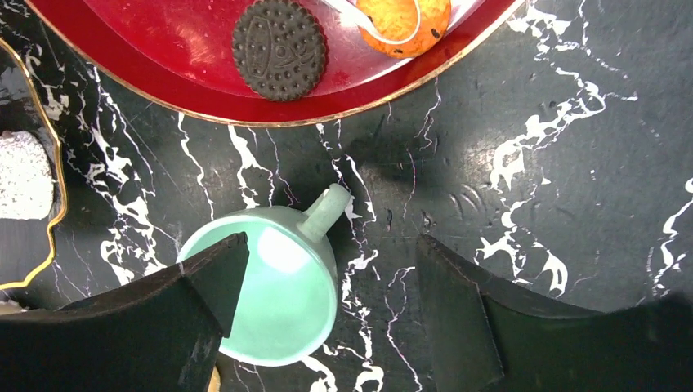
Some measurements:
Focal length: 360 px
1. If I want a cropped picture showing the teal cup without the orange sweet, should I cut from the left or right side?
right
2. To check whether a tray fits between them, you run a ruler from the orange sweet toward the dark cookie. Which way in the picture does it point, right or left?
left
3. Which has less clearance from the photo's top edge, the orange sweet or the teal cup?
the orange sweet
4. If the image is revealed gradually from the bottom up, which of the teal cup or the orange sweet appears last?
the orange sweet
